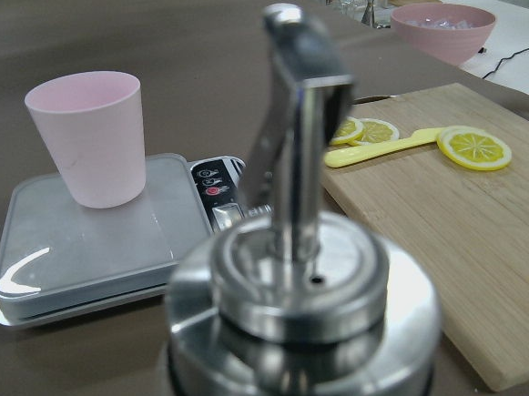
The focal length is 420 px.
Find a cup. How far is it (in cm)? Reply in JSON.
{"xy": [86, 114], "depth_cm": 26.0}
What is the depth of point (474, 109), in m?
0.46
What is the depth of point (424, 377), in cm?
11.2
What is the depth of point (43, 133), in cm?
27.7
